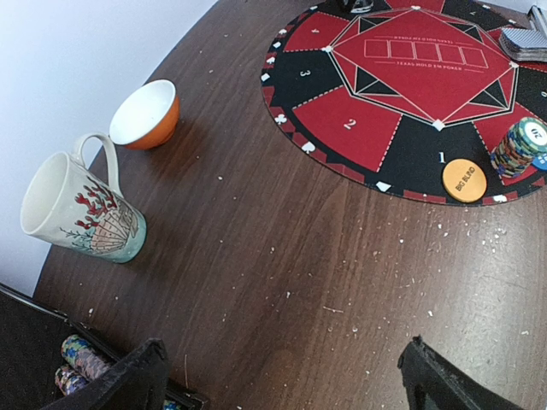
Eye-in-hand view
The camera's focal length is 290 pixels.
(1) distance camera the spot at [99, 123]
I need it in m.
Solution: 0.436
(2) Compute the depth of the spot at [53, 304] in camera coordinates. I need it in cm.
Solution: 33.4
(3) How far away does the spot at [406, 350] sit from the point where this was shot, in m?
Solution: 0.091
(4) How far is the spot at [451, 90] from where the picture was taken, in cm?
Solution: 29.9
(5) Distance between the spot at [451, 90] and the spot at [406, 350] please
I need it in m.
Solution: 0.339
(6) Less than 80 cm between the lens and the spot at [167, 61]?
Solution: yes
